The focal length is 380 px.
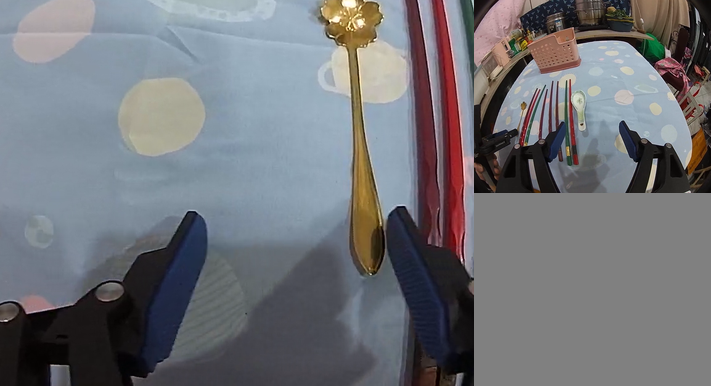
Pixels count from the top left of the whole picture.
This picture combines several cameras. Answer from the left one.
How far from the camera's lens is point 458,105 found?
0.455 ft

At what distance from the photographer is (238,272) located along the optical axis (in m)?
0.128

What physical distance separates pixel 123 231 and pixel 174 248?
42 mm

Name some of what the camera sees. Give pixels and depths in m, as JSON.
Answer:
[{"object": "table", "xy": [59, 111], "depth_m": 0.150}, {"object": "metal spoon", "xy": [359, 124], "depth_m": 0.140}]

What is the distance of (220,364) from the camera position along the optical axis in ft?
0.396

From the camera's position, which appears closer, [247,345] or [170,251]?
[170,251]

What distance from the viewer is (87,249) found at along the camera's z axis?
0.134 metres

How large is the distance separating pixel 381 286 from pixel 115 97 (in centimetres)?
12.6

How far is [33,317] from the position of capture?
3.15 inches

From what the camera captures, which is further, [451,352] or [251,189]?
[251,189]

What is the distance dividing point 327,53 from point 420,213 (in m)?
0.076

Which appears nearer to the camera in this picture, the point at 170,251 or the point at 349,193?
the point at 170,251

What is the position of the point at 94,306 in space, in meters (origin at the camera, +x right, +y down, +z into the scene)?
(-0.032, 0.026, 0.079)

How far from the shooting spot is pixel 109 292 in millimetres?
83

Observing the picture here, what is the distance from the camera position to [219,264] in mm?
130

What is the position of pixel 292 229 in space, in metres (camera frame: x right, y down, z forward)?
(0.019, 0.013, 0.131)

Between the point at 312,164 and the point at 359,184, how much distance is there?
0.061ft

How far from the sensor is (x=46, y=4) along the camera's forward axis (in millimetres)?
168
